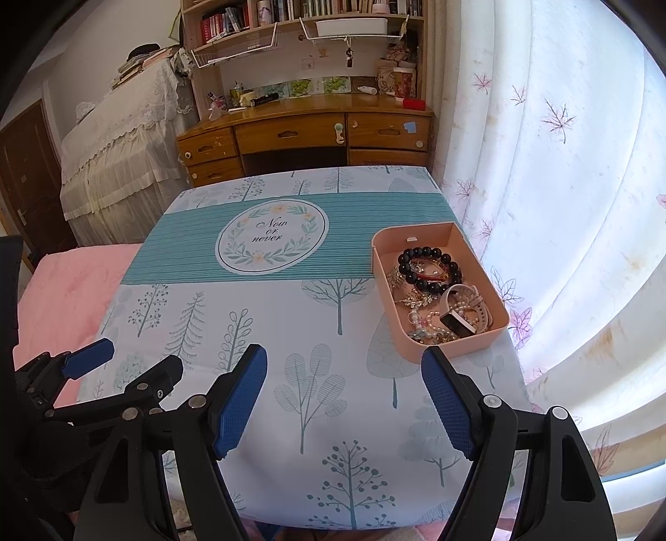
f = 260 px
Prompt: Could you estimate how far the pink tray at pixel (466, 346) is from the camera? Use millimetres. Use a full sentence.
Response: The depth of the pink tray at pixel (466, 346) is 253 mm.

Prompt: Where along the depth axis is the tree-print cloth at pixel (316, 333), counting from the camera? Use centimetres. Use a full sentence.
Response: The z-distance from the camera to the tree-print cloth at pixel (316, 333) is 29.6 cm.

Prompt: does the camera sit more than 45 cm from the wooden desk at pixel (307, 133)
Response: Yes.

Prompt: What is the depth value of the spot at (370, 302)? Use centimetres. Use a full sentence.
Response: The spot at (370, 302) is at a depth of 32.1 cm.

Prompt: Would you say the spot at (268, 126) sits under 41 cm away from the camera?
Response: No.

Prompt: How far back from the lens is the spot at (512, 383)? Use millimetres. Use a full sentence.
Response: The estimated depth of the spot at (512, 383) from the camera is 232 mm.

